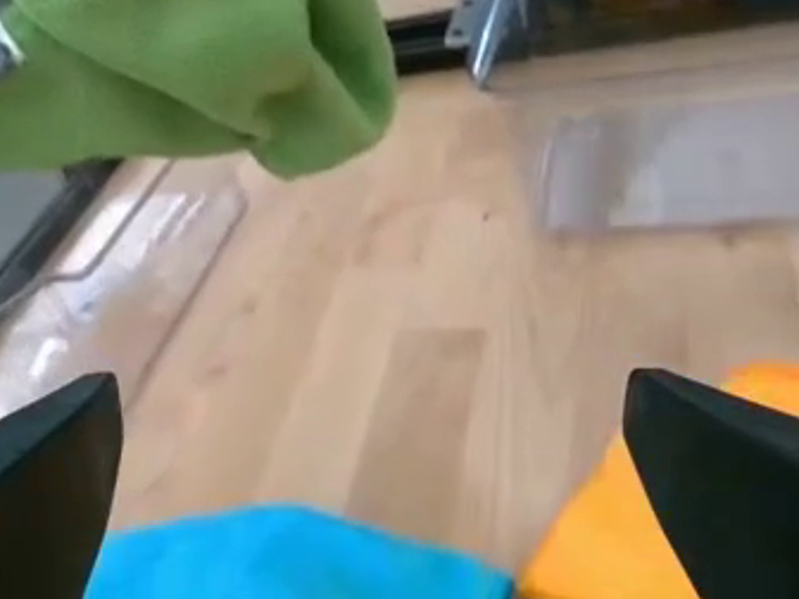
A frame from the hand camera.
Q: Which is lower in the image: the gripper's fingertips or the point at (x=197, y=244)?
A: The gripper's fingertips.
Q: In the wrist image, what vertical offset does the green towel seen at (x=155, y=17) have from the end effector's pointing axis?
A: Up by 0.051 metres.
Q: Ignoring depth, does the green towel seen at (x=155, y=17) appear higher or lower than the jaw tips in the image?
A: Higher.
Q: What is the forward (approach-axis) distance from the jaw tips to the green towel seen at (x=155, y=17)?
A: 0.135 metres.
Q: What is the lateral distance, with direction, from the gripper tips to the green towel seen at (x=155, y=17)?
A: Left by 0.052 metres.
